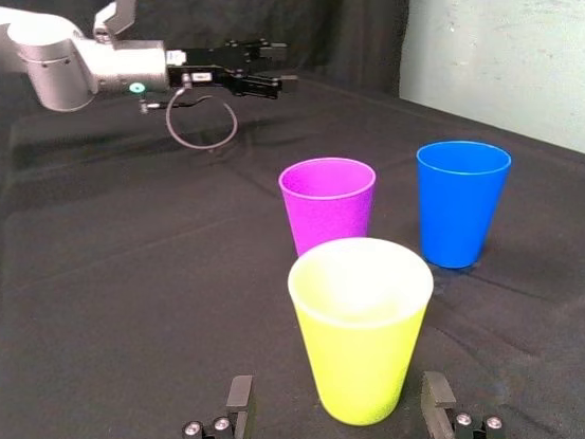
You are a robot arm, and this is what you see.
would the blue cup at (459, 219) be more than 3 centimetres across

yes

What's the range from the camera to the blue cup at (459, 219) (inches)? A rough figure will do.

11

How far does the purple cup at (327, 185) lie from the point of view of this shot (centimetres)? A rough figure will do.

31

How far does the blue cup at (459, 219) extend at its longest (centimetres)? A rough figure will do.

10

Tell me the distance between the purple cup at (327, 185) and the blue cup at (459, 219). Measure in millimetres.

97

